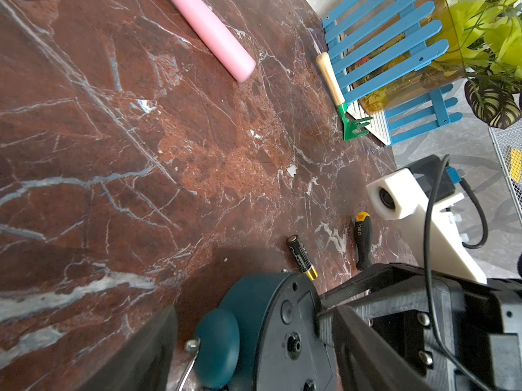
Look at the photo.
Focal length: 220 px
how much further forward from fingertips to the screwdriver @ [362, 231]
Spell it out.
nine inches
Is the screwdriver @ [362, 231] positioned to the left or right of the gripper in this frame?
right
